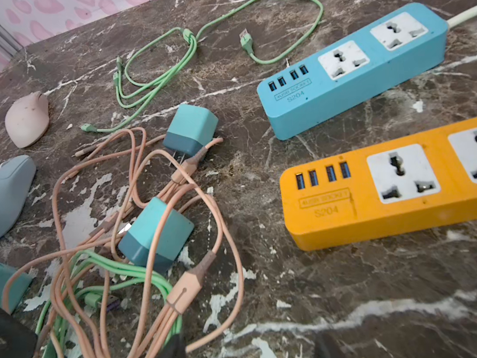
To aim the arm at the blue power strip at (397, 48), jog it 12.1 cm to the right and 5.1 cm up.
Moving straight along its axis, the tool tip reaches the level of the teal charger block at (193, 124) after 20.3 cm.
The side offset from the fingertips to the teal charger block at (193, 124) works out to 5.4 cm to the left.
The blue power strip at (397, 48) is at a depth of 24.0 cm.
